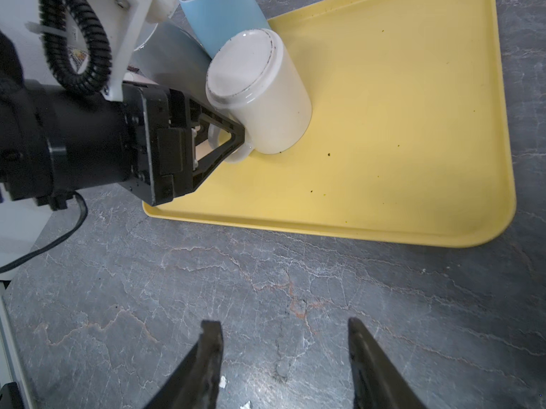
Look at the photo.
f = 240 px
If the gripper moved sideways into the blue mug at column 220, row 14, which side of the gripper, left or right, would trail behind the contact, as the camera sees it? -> Right
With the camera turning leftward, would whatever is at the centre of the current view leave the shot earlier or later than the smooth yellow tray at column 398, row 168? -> Later
